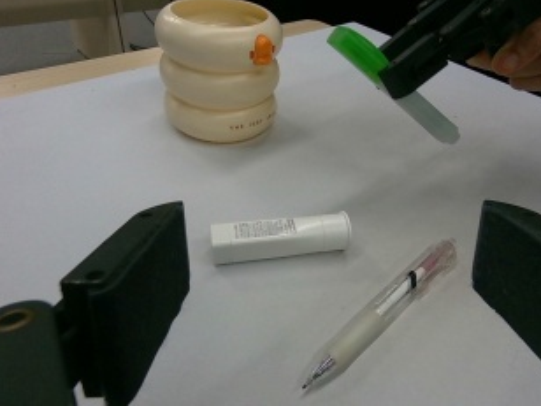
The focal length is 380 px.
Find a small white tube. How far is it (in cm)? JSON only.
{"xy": [269, 238], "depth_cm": 23.5}
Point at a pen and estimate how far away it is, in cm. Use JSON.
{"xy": [371, 322], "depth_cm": 22.1}
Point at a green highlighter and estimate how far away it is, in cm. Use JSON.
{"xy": [350, 43], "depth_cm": 23.0}
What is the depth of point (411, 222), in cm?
29.2
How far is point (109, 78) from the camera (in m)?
0.408
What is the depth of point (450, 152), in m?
0.376
